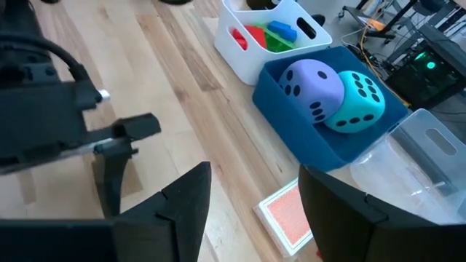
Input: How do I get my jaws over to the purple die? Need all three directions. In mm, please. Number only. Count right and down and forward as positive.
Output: 99, -3, 251
